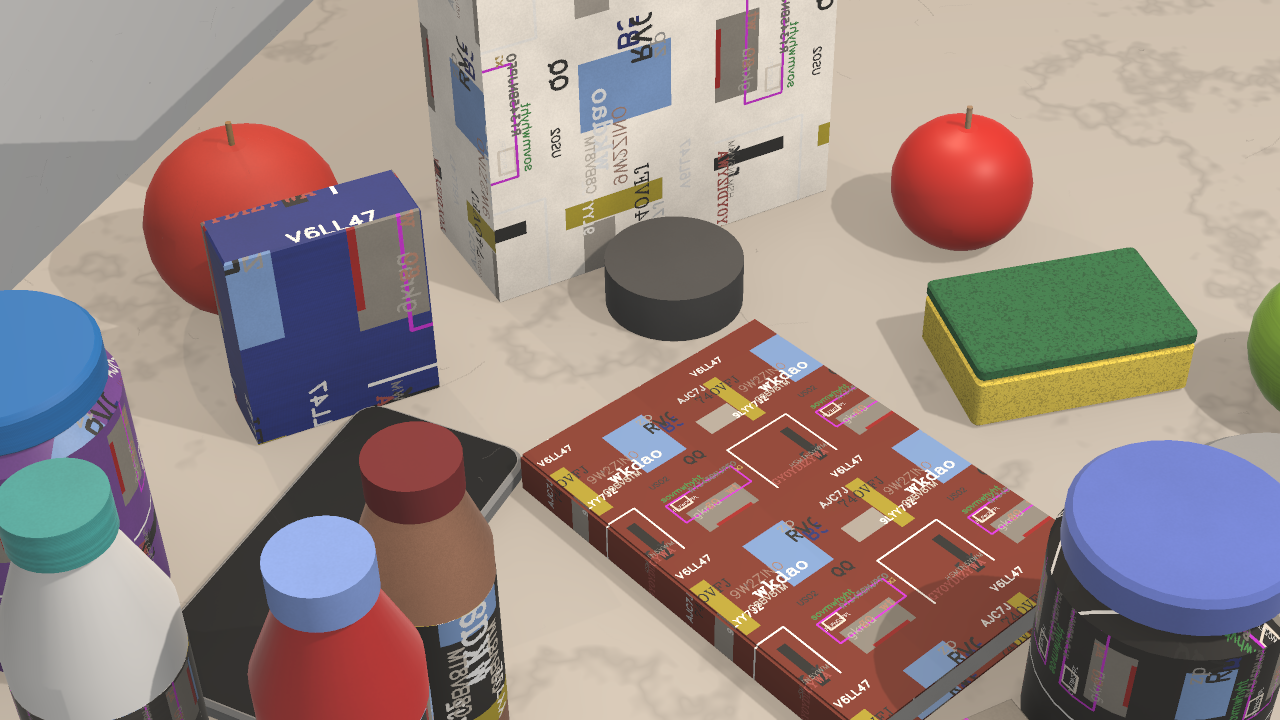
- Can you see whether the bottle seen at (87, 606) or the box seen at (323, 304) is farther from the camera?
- The box, it's more distant.
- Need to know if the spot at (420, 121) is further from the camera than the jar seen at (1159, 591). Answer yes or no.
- yes
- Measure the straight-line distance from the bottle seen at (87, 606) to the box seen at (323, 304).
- That's roughly 9.0 inches.
